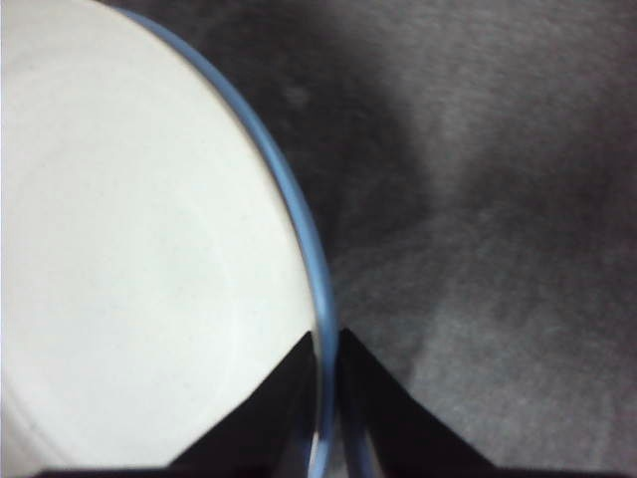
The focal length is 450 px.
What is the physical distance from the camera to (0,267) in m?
0.183

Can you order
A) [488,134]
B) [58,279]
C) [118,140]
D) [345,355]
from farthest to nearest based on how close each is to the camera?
[58,279] > [118,140] > [488,134] > [345,355]

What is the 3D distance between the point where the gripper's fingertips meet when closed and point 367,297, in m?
0.028

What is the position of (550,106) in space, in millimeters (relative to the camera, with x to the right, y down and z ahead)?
(60, -35, 121)

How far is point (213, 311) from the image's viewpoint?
0.487ft

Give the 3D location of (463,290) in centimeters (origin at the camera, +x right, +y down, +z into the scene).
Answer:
(4.1, 1.6, 13.5)

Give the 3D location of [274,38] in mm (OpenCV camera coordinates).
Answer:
(-17, -65, 147)

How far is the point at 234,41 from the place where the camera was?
0.152m

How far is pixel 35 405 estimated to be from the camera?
18.7 centimetres

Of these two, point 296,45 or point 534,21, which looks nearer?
point 534,21

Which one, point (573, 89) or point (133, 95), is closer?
point (573, 89)

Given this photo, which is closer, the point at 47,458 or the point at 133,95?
the point at 133,95

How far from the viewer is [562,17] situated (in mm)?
117

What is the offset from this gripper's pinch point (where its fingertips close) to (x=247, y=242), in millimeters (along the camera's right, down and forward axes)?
(-25, -28, 13)

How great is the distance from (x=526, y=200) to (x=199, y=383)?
12.0 cm

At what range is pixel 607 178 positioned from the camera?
117 mm

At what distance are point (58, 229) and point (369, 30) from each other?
13.2cm

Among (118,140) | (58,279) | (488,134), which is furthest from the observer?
(58,279)

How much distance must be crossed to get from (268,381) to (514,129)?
9.3 centimetres

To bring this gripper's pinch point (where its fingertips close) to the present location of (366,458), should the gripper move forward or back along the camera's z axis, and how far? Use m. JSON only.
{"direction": "back", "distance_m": 0.039}

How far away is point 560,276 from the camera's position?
0.407ft

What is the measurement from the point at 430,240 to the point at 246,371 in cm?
7.2

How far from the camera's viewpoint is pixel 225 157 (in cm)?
13.2

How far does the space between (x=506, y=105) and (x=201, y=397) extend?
0.134m

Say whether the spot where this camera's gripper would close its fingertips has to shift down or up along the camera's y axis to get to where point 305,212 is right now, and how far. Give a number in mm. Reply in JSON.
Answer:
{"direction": "up", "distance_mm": 36}

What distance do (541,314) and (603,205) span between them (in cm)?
3.3

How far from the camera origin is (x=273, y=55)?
14.7cm
